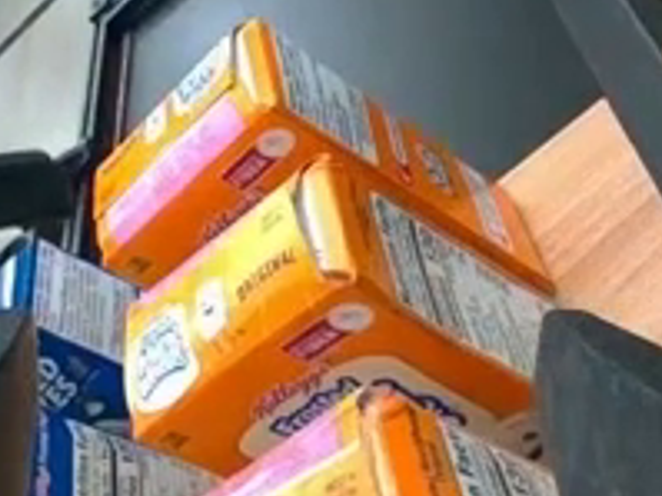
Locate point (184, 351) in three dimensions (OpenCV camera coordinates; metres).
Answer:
(-0.034, 0.023, 0.248)

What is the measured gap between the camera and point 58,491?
303 millimetres

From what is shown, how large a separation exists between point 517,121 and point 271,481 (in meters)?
0.271

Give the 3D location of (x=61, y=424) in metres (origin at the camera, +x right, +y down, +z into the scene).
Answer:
(-0.081, 0.052, 0.317)

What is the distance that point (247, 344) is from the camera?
0.237 m

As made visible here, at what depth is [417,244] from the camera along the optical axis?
10.24 inches

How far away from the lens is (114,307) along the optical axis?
368mm

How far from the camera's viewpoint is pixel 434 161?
1.087 ft

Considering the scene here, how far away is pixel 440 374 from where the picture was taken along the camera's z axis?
250 mm

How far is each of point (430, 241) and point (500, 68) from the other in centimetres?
22.3

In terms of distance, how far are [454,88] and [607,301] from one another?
7.13 inches

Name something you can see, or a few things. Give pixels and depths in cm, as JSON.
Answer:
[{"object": "orange boxes", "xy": [334, 341], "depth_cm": 23.8}]

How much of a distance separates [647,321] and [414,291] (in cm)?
10.4

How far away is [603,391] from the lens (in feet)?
0.312

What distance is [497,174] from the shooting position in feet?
1.467
